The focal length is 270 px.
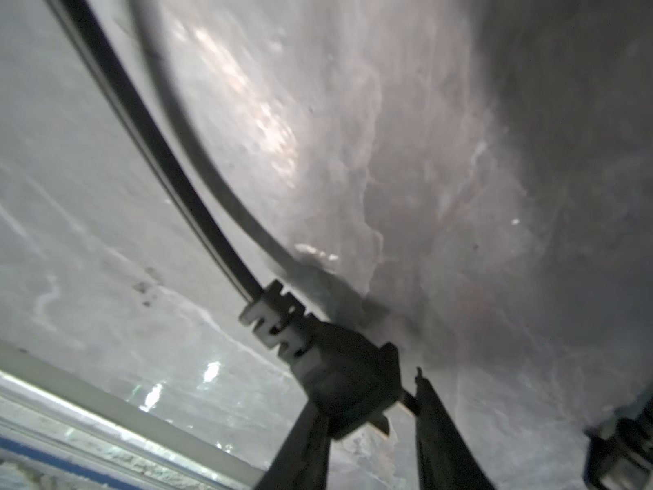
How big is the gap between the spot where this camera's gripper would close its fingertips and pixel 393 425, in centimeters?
4.3

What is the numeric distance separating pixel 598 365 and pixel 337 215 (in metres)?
0.107

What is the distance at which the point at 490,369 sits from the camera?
3.71 inches

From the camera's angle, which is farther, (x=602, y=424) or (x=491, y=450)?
(x=491, y=450)

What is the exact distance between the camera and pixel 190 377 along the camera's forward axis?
4.71 inches

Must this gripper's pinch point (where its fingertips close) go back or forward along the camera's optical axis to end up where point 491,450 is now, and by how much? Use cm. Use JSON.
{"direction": "forward", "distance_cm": 3.2}

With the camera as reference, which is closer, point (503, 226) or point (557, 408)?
point (503, 226)

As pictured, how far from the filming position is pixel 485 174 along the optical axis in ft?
0.189

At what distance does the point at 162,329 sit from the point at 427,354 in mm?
93

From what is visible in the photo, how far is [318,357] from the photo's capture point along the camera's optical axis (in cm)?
7.1

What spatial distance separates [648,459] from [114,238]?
0.192 m

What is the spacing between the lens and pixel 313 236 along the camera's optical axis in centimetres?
7.4

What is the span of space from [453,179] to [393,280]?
0.104 ft

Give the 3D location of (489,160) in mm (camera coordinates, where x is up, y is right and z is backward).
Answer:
(17, 36, -56)

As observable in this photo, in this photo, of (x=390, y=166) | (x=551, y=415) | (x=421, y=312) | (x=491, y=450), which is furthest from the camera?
(x=491, y=450)

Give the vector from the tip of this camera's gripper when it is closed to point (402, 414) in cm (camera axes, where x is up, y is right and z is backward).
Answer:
(-2.0, 1.9, -2.2)

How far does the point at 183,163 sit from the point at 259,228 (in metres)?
0.022

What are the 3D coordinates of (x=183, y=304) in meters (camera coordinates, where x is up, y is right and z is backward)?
(-0.017, -0.045, -0.096)

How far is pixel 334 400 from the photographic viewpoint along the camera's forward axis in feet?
0.246

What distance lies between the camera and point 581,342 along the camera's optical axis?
81mm

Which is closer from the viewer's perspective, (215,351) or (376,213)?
(376,213)

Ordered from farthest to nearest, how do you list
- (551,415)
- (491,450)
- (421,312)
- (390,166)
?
(491,450) > (551,415) > (421,312) > (390,166)

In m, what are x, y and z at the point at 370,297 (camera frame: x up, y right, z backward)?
(-0.015, 0.014, -0.083)

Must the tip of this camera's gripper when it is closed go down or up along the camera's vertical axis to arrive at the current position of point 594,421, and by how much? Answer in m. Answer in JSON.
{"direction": "down", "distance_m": 0.023}

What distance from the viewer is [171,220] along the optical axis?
0.256 ft

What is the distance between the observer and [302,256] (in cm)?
7.8

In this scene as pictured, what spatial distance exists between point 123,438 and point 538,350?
190 mm
